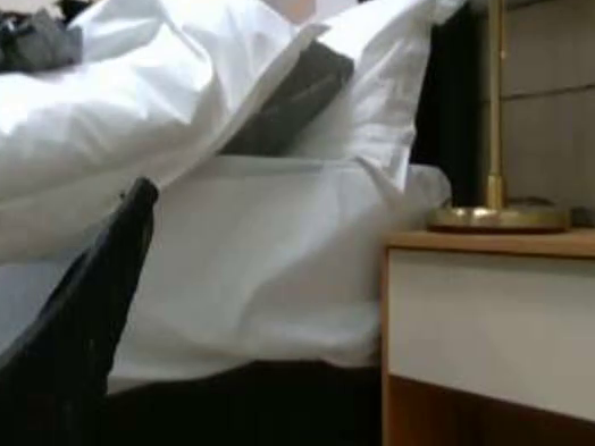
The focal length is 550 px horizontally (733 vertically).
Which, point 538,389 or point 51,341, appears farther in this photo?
point 538,389

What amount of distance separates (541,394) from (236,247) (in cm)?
38.6

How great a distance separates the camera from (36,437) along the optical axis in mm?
87

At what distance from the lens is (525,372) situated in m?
0.65

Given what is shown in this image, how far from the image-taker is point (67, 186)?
528 millimetres

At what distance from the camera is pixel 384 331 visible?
0.80 metres

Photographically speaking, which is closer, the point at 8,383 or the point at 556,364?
the point at 8,383

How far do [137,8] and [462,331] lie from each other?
550 millimetres

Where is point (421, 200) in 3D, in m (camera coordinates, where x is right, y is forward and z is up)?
(0.205, 0.894, 0.028)

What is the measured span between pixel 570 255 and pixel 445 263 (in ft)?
0.56

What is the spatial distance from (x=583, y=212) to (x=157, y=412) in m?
0.71

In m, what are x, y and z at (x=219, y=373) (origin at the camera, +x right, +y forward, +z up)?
(-0.091, 0.670, -0.135)

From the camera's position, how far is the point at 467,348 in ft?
2.30

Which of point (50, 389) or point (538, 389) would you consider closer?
point (50, 389)

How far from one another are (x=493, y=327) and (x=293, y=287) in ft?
0.84

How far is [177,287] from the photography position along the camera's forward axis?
607 millimetres

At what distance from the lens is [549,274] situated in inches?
24.58

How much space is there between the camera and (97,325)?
4.03 inches

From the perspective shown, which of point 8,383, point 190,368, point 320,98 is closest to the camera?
point 8,383

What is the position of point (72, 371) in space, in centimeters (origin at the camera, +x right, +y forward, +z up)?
(-3.7, 9.5, -1.8)

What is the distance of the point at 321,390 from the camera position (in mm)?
791

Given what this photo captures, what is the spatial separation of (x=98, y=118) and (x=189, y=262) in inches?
5.78

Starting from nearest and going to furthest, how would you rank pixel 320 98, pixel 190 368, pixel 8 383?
pixel 8 383, pixel 190 368, pixel 320 98
